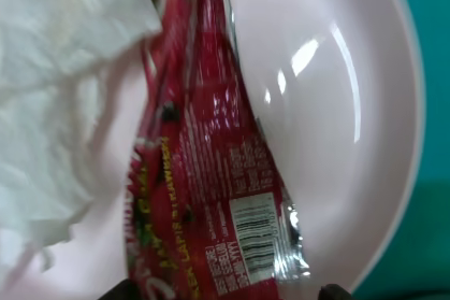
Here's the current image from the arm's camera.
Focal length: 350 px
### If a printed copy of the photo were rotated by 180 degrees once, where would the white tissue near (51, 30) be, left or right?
right

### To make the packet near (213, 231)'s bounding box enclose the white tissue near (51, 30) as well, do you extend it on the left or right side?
left

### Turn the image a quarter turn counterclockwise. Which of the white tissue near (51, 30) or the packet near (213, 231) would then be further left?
the white tissue

